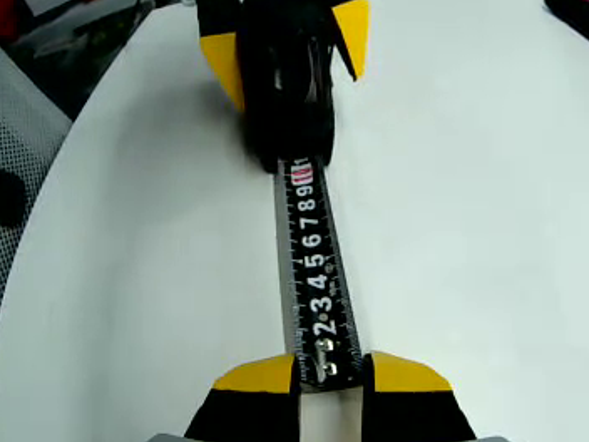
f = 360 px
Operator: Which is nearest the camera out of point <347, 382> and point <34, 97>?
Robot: point <347, 382>
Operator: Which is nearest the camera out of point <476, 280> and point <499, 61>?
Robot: point <476, 280>
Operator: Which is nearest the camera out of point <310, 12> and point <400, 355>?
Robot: point <400, 355>
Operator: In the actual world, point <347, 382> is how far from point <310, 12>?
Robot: 16.5 cm
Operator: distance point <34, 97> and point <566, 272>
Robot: 40.2 cm
